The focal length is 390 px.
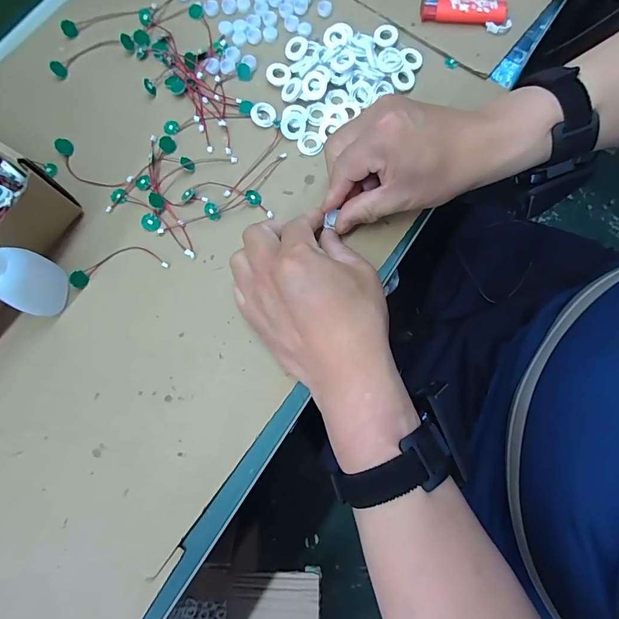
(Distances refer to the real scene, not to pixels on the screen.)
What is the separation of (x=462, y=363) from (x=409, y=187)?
0.765ft

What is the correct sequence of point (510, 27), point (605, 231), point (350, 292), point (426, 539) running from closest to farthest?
point (426, 539)
point (350, 292)
point (510, 27)
point (605, 231)

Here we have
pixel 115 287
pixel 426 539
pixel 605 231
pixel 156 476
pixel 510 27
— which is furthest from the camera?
pixel 605 231

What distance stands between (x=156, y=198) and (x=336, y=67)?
0.659 ft

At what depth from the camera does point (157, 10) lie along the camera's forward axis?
0.40 meters

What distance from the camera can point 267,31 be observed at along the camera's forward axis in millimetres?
388

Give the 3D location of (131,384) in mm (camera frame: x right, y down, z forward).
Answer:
(-141, 60, 321)

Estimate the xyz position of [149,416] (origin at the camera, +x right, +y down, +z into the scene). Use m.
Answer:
(-0.124, 0.084, 0.313)

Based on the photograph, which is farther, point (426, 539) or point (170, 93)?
point (170, 93)

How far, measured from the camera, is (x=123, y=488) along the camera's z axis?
301 millimetres

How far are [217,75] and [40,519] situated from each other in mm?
399

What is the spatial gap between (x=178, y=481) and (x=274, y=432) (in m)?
0.08

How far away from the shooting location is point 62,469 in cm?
30.7

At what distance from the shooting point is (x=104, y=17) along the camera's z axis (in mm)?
401

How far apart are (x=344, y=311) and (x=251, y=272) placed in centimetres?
8.0

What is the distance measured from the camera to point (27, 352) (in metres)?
0.33

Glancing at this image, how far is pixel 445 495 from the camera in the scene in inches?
9.49

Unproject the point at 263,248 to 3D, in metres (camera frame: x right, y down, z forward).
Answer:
(-0.034, -0.045, 0.295)

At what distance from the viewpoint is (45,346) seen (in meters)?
0.33

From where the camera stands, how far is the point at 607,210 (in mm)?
1082

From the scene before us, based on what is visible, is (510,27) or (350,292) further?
(510,27)

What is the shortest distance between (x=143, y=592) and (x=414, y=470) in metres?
0.21

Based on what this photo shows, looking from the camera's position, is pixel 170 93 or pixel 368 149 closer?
pixel 368 149
